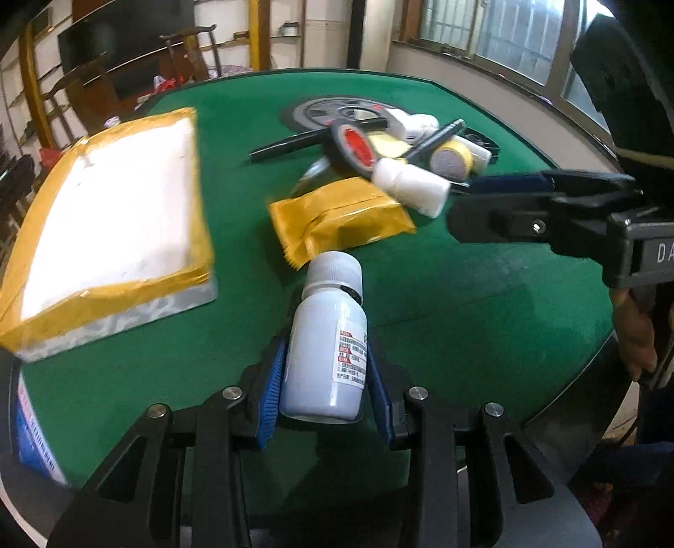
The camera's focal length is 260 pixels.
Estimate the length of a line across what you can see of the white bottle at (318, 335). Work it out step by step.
Physical span ~ 3.2 cm
Endpoints: (291, 331), (366, 343)
Span in the image = sqrt((366 - 291)**2 + (343 - 331)**2) = 76 px
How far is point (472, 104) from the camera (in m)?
0.511
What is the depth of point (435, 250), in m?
0.187
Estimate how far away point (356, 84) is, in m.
0.479
